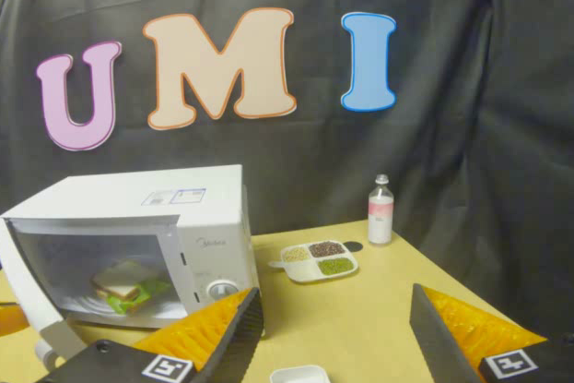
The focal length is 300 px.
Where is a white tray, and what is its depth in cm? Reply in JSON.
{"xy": [301, 269], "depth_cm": 60.9}
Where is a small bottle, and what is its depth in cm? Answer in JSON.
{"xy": [380, 197], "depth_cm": 70.0}
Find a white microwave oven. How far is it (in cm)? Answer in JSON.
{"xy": [109, 233], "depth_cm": 30.5}
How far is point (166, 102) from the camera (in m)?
0.60
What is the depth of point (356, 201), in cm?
85.0
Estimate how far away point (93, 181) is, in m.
0.46
